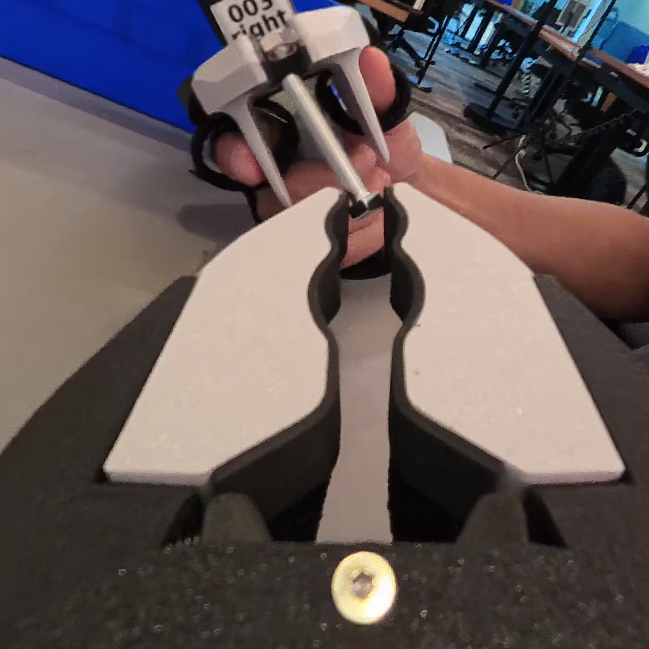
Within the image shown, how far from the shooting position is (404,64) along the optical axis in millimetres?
4127

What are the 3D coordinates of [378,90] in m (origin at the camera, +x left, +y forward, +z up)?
(-0.022, 0.191, 0.095)

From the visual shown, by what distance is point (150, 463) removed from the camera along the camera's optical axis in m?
0.07

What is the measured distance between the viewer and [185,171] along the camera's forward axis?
339 mm

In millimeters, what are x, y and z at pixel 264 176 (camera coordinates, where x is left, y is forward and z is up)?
(21, 183, 56)

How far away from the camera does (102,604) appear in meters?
0.06

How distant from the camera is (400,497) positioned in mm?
221

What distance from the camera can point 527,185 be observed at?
115.37 inches

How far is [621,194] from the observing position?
8.979 feet

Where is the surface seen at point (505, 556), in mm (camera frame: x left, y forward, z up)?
(-18, 55, -22)

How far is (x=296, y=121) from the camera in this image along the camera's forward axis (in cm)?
21.7

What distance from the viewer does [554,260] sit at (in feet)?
1.24
